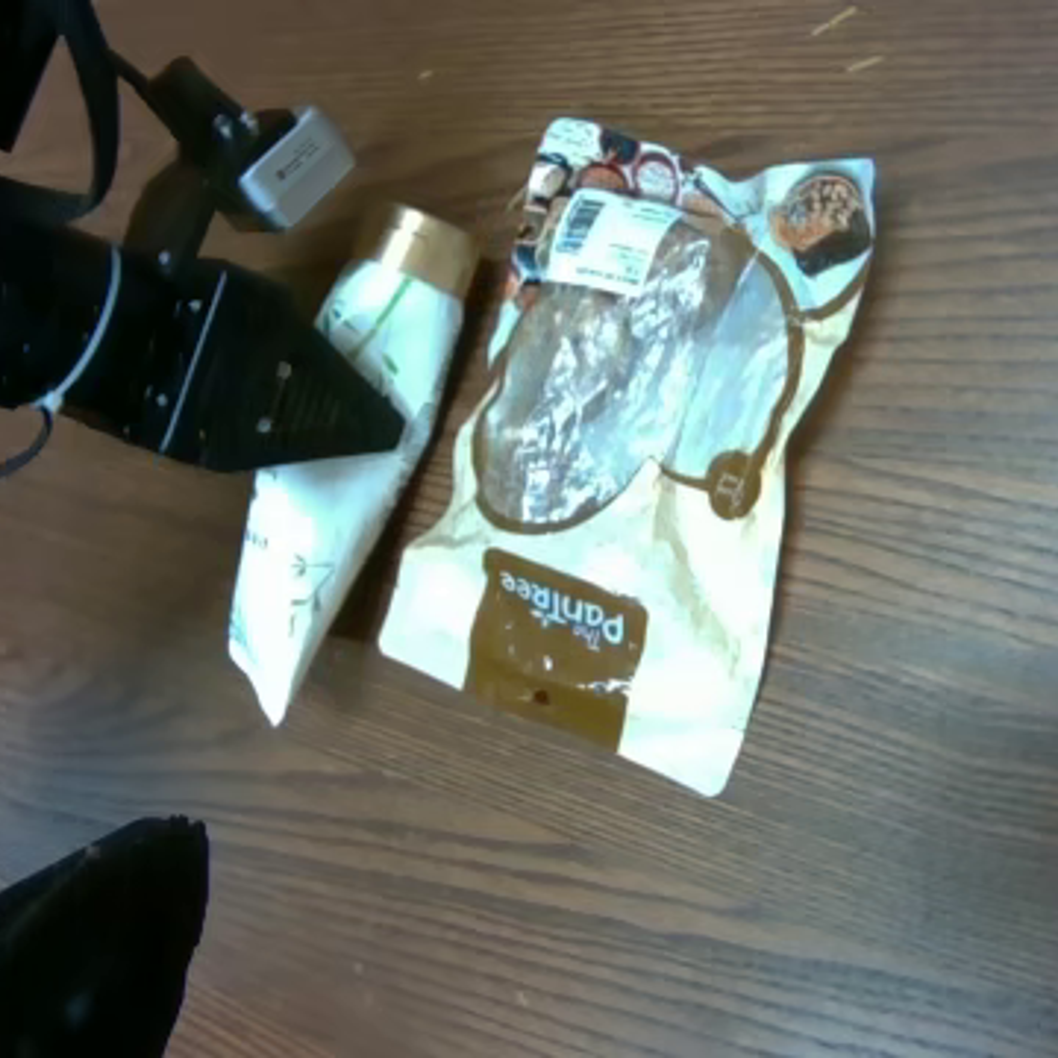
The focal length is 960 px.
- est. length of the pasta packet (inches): 8.6
